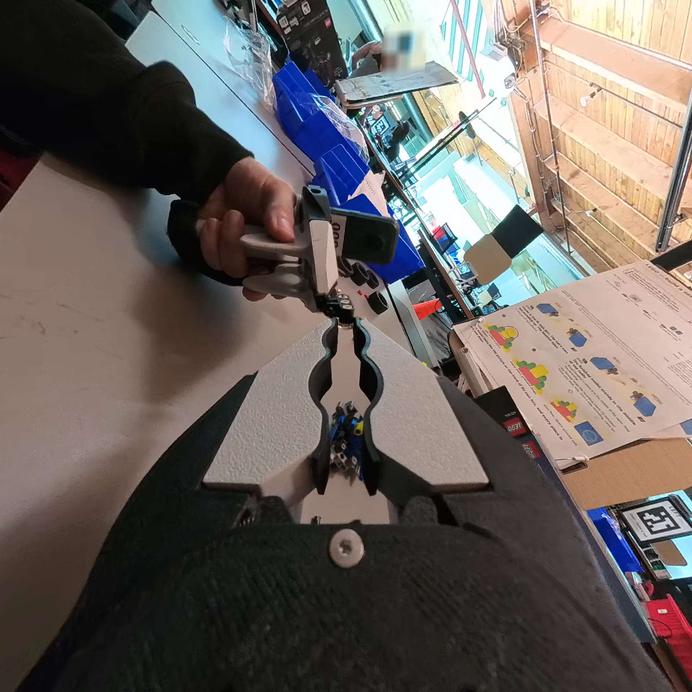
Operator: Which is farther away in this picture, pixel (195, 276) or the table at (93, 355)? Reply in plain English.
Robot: Of the two, pixel (195, 276) and the table at (93, 355), the farther is pixel (195, 276).
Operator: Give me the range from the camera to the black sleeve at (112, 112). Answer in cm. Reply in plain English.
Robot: The picture puts the black sleeve at (112, 112) at a depth of 18.5 cm.
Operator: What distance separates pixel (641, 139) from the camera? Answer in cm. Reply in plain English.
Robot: Pixel (641, 139) is at a depth of 383.3 cm.
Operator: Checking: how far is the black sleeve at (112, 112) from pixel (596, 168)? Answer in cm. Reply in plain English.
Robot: Taking depth into account, the black sleeve at (112, 112) and pixel (596, 168) are 700.2 cm apart.
